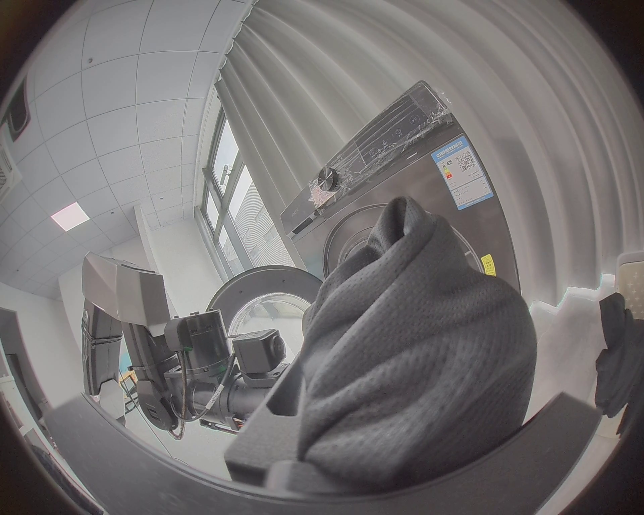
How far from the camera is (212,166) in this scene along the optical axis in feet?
8.060

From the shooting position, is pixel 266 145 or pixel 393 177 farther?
pixel 266 145

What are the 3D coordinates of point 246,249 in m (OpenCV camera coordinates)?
(-1.238, -0.130, 2.688)

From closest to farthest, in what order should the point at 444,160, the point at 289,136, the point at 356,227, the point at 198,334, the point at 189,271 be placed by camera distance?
the point at 198,334, the point at 444,160, the point at 356,227, the point at 289,136, the point at 189,271

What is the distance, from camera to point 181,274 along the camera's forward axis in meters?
3.076

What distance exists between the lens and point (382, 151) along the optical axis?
29.2 cm

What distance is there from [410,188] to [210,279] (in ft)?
13.698

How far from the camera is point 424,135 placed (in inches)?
9.18

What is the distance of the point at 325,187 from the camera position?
41.5 centimetres

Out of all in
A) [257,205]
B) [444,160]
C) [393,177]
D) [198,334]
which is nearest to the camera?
[198,334]

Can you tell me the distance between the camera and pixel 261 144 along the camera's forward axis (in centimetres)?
110.3

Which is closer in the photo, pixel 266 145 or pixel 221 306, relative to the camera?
pixel 221 306

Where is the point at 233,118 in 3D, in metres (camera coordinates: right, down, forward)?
(-0.809, -1.257, 1.213)

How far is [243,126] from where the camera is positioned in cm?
116.6

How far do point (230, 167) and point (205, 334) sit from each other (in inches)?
99.58

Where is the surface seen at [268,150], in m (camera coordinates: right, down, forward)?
(-0.381, -0.757, 1.091)

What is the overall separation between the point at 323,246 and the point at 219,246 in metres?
3.797

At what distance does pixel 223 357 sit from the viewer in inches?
5.47

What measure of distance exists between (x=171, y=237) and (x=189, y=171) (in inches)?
66.37

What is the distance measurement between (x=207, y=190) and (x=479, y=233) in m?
3.948

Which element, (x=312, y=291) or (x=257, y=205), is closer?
(x=312, y=291)

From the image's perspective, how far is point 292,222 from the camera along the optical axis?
0.580 meters

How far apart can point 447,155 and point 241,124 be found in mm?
1614
